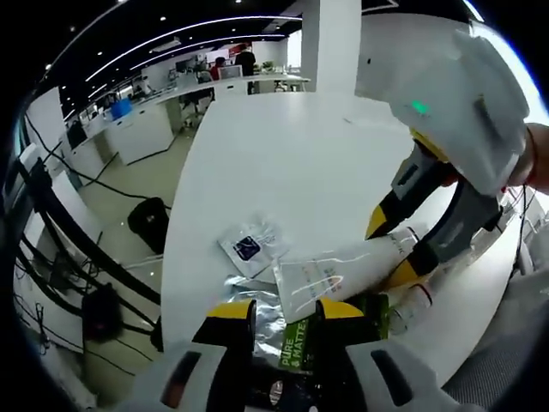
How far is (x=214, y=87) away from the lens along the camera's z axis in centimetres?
158.1

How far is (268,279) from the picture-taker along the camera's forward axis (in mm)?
162

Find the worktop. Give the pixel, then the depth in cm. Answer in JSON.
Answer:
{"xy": [283, 163], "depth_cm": 29.6}

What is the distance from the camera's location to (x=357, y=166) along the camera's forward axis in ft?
0.978

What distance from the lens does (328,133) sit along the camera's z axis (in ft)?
1.309

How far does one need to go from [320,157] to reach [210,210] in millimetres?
210

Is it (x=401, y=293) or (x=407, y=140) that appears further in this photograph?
(x=407, y=140)

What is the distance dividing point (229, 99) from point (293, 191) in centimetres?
77.3

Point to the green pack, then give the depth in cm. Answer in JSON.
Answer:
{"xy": [296, 343], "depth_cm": 11.9}

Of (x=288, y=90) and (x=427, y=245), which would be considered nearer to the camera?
(x=427, y=245)

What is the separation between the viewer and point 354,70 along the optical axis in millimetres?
1883

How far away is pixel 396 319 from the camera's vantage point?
117mm

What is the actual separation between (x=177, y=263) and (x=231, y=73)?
332.8cm

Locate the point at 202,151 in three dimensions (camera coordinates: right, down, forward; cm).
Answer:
(-17.2, -13.8, 34.0)

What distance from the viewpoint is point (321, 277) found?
15.1 cm

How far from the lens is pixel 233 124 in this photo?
1.481 feet

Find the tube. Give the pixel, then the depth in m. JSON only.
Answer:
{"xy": [343, 275], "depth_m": 0.148}

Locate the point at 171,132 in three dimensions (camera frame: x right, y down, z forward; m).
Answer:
(-1.613, -1.219, 2.058)

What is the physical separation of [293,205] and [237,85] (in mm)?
2155
